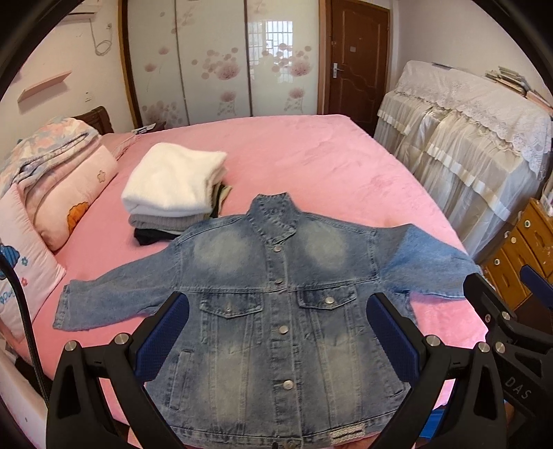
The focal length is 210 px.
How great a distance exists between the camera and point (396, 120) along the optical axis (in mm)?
1353

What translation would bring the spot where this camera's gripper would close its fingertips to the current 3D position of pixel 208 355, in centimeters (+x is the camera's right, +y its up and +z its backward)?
(-12.0, -18.1, -19.6)

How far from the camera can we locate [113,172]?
84.4cm

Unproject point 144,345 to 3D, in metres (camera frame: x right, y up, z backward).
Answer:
(-0.052, -0.043, -0.065)

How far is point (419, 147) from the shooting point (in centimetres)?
110.9

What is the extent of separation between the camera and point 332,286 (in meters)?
0.423

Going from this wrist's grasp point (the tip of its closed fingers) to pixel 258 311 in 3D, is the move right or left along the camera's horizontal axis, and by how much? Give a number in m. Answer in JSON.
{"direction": "left", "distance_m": 0.033}

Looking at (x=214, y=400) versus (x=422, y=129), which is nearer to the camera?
(x=214, y=400)

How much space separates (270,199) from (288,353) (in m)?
0.431

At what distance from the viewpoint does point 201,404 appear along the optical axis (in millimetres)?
260

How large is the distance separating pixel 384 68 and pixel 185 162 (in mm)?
2892

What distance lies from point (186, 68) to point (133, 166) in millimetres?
1370

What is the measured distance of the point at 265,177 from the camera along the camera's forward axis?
29.36 inches

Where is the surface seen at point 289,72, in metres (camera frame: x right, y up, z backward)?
(0.134, 1.555, -1.598)

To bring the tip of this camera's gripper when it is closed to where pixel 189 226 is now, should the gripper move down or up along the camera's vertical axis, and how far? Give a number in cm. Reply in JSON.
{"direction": "up", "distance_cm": 5.8}

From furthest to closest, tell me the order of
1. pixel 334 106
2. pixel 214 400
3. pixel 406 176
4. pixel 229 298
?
pixel 334 106
pixel 406 176
pixel 229 298
pixel 214 400

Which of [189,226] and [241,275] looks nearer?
[241,275]

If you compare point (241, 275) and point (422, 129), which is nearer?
point (241, 275)

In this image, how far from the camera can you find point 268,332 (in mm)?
361

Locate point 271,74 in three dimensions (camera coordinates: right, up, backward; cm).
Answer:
(-3.7, 152.6, -161.4)

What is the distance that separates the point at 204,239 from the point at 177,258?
0.083 meters

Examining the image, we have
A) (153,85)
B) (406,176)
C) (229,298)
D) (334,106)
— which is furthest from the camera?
(334,106)

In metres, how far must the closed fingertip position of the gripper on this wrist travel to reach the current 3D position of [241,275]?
0.332

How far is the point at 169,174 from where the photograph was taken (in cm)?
52.7

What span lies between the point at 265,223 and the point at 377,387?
1.530ft

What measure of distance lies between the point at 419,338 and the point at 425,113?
160.7 centimetres

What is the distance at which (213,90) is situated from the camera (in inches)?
66.49
